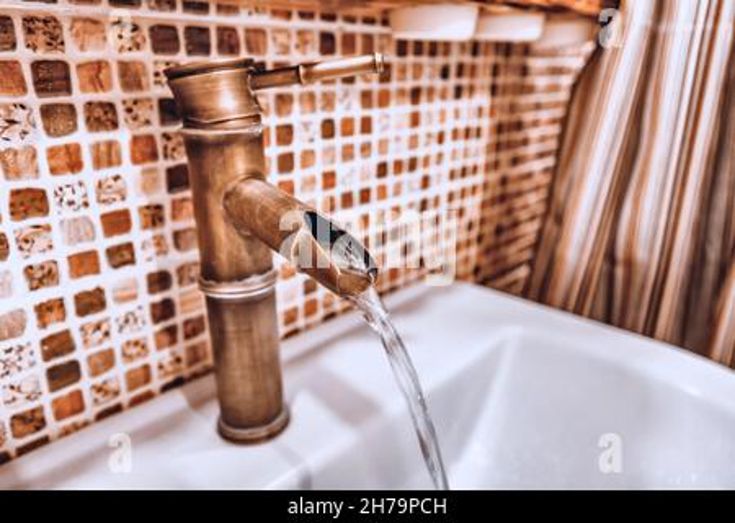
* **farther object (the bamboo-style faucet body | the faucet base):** the faucet base
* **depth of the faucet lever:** 14.4 inches
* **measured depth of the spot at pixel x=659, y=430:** 19.9 inches
